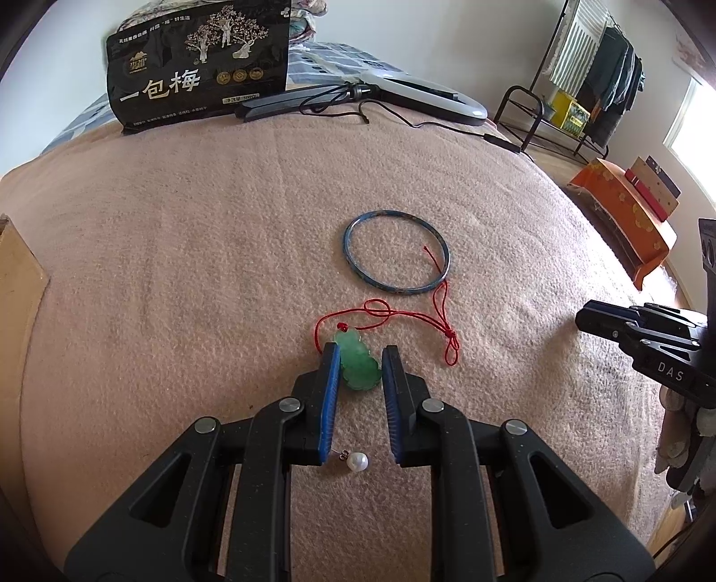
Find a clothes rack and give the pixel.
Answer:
(582,90)

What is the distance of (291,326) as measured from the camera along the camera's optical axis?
13.2 centimetres

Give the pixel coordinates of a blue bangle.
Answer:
(396, 258)

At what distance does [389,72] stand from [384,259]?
1.718 feet

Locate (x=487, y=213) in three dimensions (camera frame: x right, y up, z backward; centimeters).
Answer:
(11.7, 6.2, -22.5)

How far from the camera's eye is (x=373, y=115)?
1.041 ft

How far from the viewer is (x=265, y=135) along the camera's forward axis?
24.0 cm

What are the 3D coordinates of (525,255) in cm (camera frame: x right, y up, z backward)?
(13.9, 2.3, -20.1)

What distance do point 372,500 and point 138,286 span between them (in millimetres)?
166

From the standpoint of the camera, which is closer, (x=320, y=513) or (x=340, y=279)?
(x=320, y=513)

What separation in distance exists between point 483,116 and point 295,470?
54.1 centimetres

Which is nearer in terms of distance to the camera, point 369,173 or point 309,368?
point 309,368

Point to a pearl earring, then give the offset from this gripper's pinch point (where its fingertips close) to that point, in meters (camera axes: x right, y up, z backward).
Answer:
(358,460), offset (0.000, -0.039, 0.033)

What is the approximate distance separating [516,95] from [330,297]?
2.124m

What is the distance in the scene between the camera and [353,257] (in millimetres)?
164

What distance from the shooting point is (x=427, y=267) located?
17.1cm

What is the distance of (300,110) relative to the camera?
0.943 feet

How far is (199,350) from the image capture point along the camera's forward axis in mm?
114

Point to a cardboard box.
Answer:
(18, 287)

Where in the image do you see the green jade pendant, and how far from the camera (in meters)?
[357, 365], 0.121 meters

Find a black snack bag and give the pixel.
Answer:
[197, 67]

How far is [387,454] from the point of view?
10.3cm
